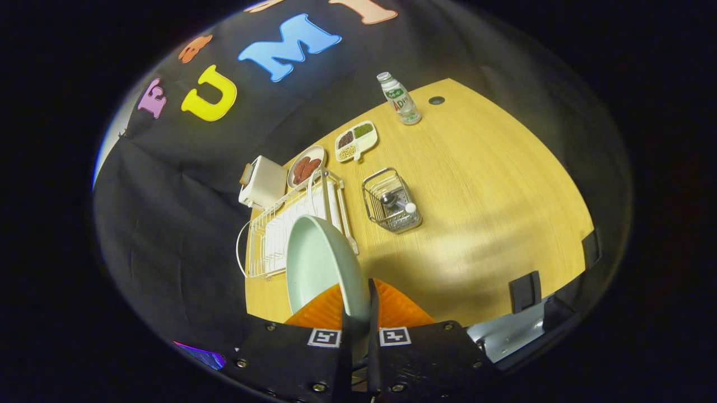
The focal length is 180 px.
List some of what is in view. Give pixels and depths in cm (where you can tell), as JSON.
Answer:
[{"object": "white toaster", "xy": [262, 182], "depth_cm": 59.8}, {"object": "small bottle", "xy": [399, 99], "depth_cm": 38.5}, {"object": "white wire dish rack", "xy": [268, 235]}, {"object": "pale green plate", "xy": [320, 263]}, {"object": "wooden table", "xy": [493, 196], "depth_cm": 27.4}, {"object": "small wire basket", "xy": [391, 201]}]

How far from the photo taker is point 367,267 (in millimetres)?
365

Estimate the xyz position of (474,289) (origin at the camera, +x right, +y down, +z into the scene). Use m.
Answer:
(0.178, 0.149, 0.228)

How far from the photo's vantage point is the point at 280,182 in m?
0.682

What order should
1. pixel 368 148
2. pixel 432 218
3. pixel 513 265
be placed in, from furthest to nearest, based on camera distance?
pixel 368 148, pixel 432 218, pixel 513 265

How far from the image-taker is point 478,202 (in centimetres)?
28.9

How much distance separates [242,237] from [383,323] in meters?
1.156

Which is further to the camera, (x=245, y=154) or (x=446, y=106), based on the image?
(x=245, y=154)

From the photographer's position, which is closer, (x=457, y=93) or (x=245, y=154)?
(x=457, y=93)

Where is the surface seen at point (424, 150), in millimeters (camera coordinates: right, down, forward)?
(148, -162, 408)

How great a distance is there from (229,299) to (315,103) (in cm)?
121.5

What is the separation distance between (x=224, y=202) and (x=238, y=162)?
347 millimetres

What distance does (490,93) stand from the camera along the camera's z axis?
379mm

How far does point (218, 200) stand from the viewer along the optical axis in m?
0.878

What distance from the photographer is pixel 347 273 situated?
0.364 feet

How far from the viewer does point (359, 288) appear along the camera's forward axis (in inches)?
4.19

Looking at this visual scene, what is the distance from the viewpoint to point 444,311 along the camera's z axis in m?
0.237

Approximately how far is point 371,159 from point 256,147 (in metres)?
0.634
